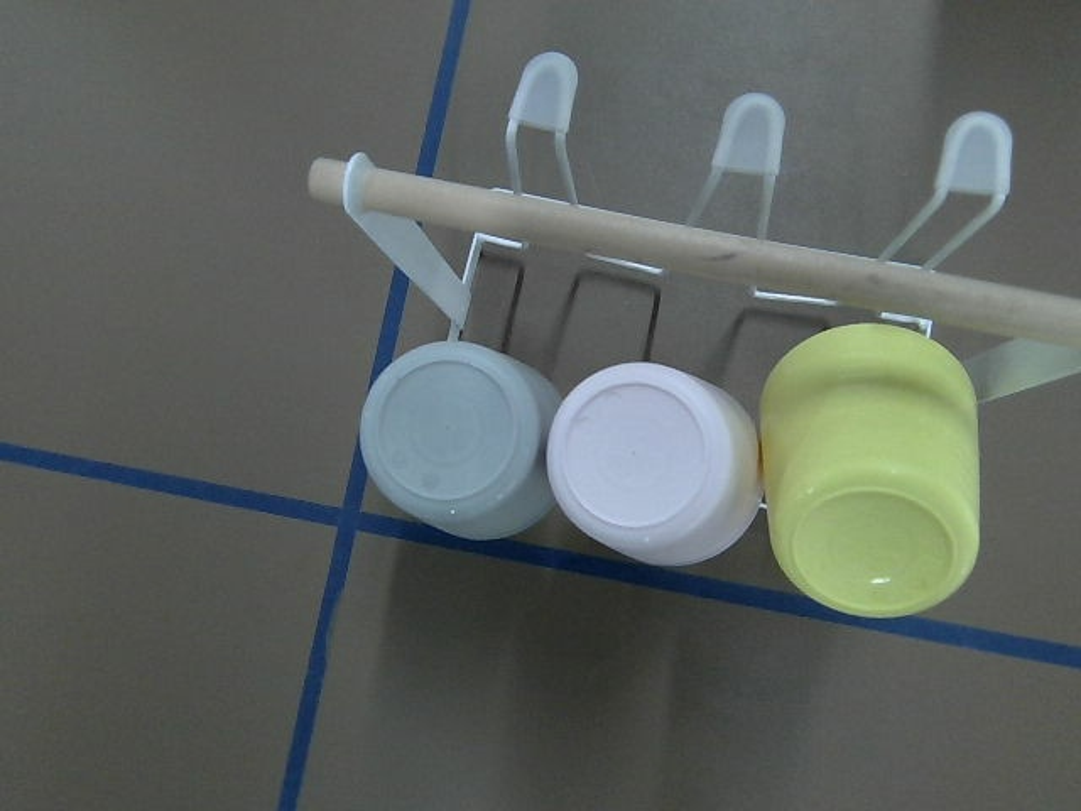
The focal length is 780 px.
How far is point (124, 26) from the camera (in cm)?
46.0
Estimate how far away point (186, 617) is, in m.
0.407
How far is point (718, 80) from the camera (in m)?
0.414
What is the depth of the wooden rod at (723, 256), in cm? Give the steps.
Physical span ≈ 1.2 cm
Edge pixels: (719, 279), (728, 235)
Apparent span = √((728 - 719)² + (279 - 235)²) = 45 px
Distance = focal length · physical span / apparent span = 780 · 1.2 / 45 = 20.8 cm
